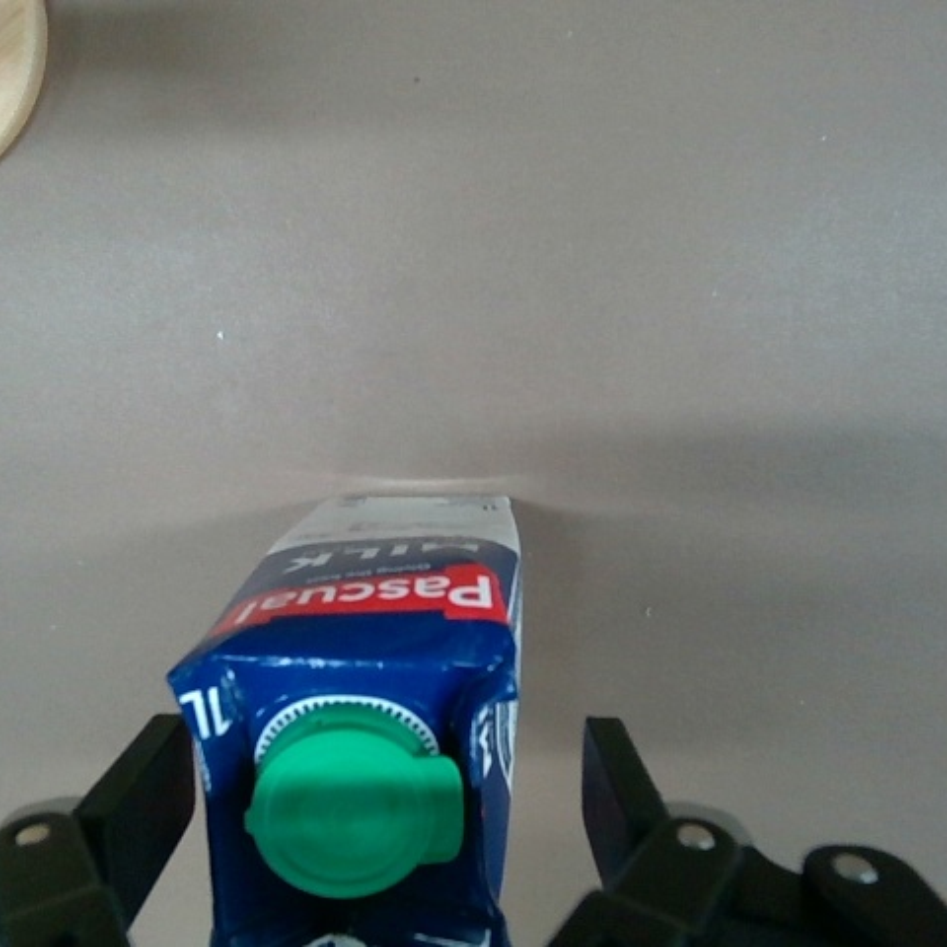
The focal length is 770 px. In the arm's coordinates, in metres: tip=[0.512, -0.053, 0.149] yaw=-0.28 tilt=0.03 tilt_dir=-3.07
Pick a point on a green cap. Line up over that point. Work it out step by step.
Green cap: at (356, 807)
Spot straight below the gripper: (386, 771)
Offset right in the image: about -0.001 m
Offset up in the image: about 0.013 m (measured parallel to the ground, though from here the point appears below the landing spot)
Image right, in the arm's axes = (cos(yaw), sin(yaw)) = (cos(-0.28), sin(-0.28)) = (0.961, -0.276)
Image up, in the arm's axes = (-sin(yaw), cos(yaw)) = (0.276, 0.961)
Move = offset right * image right + offset up * image up = -0.001 * (0.961, -0.276) + 0.013 * (0.276, 0.961) = (0.003, 0.013) m
New position = tip + move = (0.512, -0.053) + (0.003, 0.013) = (0.515, -0.040) m
Length of the move = sqrt(0.003^2 + 0.013^2) = 0.013 m
Lined up to begin with (within 0.02 m)? 0.013 < 0.02, so yes
